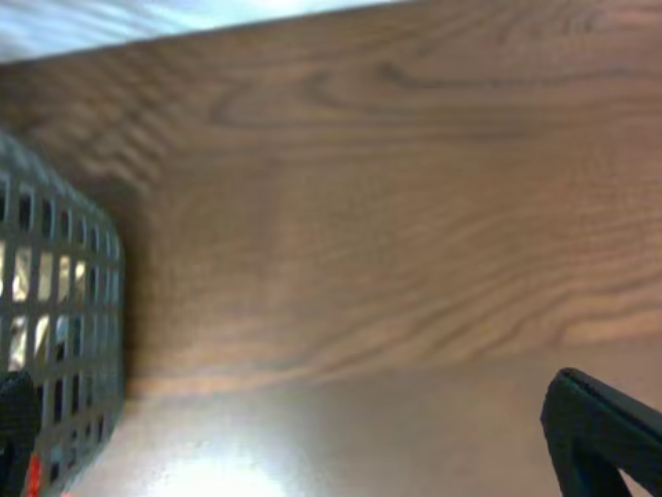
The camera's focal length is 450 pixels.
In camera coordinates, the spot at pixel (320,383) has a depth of 39.8 centimetres.
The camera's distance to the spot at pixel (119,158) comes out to 42.3 centimetres.
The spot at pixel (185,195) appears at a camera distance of 42.0 centimetres.
